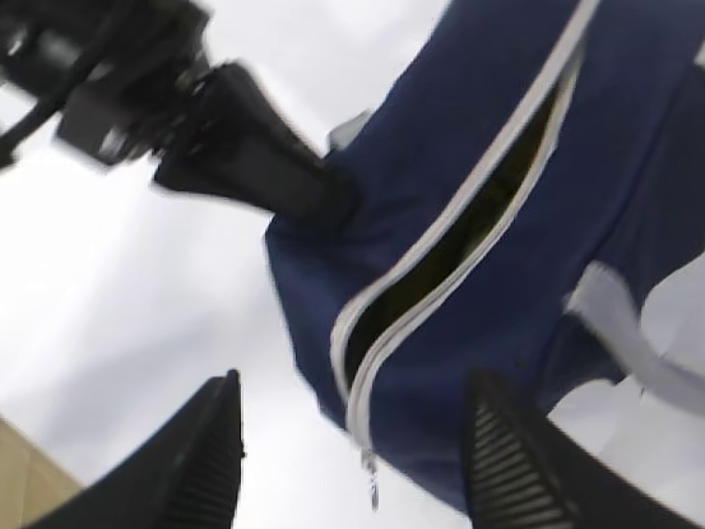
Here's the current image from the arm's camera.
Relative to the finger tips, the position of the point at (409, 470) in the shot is lower.
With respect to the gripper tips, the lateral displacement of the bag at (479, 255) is 4.8cm to the right.
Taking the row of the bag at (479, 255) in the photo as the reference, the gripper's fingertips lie below it.
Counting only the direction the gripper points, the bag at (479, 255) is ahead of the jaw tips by 10.4cm.
